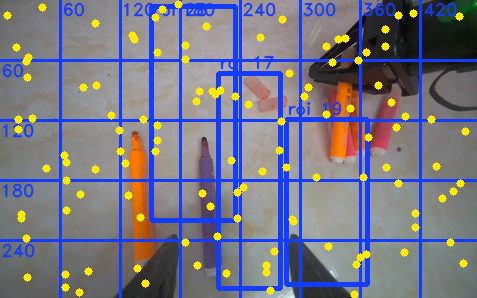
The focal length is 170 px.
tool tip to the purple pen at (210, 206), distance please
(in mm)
66
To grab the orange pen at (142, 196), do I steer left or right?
left
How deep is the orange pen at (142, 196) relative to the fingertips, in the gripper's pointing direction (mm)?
59
